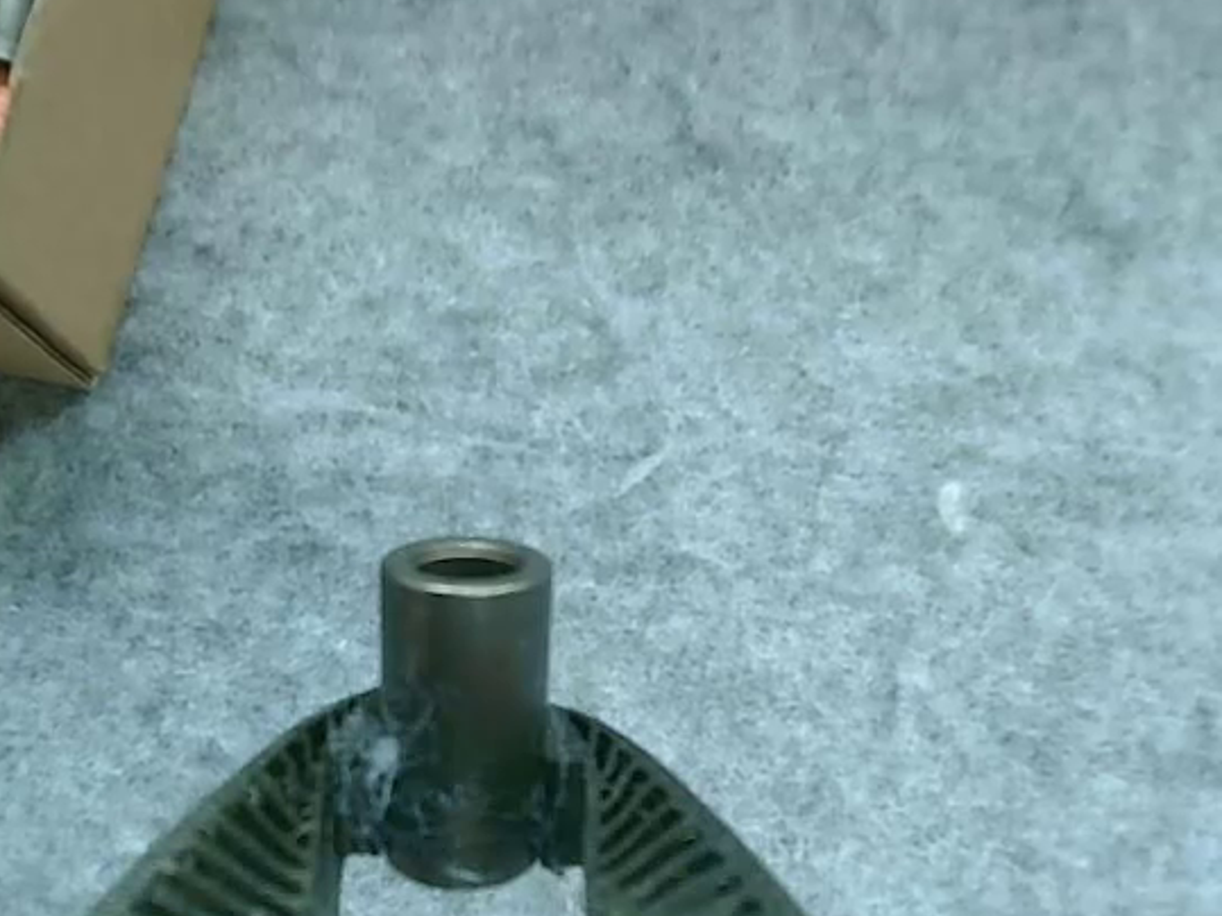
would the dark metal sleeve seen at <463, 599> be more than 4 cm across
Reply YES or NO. NO
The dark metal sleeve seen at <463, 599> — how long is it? ~3.7 cm
